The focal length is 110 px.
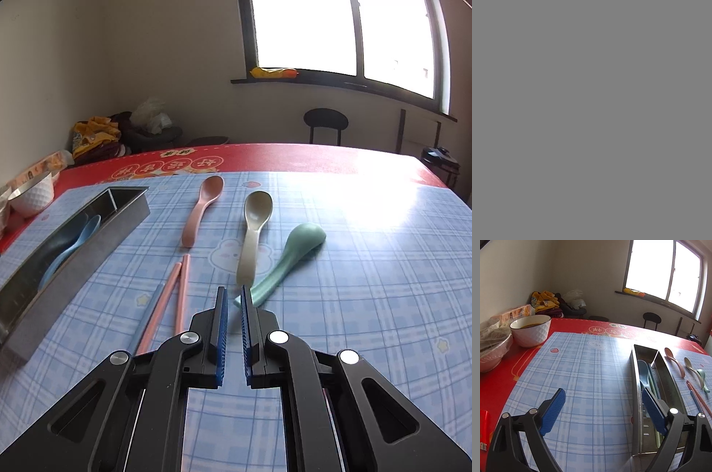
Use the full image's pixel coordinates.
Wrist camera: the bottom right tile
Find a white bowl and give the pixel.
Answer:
(531, 330)

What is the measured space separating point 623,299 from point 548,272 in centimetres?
92.5

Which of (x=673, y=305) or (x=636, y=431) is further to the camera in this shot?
(x=673, y=305)

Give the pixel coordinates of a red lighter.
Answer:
(483, 425)

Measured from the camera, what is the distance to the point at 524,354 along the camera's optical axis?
27.1 cm

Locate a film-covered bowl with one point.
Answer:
(484,350)

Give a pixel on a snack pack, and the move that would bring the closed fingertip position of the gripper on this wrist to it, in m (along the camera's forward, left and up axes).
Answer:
[514,314], offset (0.316, 0.454, 0.265)

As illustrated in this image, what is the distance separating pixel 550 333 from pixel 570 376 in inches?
9.78

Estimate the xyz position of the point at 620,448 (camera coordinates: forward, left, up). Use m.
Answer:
(0.112, -0.033, -0.132)

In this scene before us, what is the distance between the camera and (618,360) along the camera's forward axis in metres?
0.295

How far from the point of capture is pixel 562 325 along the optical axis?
1.595 feet

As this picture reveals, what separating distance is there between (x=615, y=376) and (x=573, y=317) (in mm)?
941

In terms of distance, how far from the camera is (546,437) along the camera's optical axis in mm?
114

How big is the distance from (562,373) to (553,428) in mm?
124

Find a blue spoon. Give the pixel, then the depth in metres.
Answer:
[643, 372], 0.241 metres

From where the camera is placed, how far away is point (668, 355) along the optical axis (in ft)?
1.093

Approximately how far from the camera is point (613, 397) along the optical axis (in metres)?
0.194

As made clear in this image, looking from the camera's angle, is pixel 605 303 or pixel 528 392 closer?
pixel 528 392

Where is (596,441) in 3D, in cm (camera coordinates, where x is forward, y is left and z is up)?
(12.2, 0.1, -12.1)

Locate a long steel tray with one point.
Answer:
(635, 382)

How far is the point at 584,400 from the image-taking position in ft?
0.599

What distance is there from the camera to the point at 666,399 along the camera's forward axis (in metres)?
0.188

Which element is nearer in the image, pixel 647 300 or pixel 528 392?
pixel 528 392
